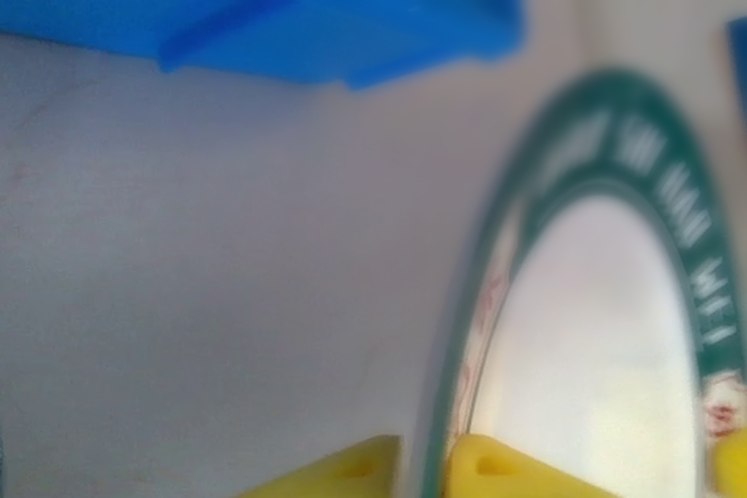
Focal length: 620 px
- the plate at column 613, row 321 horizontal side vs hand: Right.
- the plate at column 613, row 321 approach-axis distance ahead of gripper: 7.6cm.
